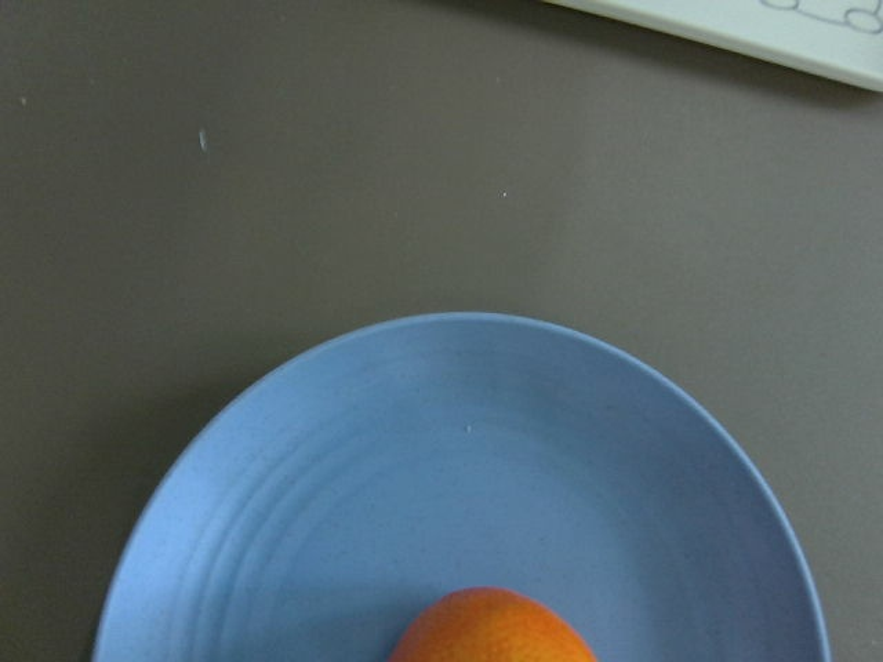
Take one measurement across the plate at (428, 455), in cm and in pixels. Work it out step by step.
Actual size ≈ 19.6 cm
Opposite edges: (159, 487), (767, 487)
Apparent size = 767 - 159 = 608 px
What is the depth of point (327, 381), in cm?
21.9
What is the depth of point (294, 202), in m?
0.260
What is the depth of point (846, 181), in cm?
27.5
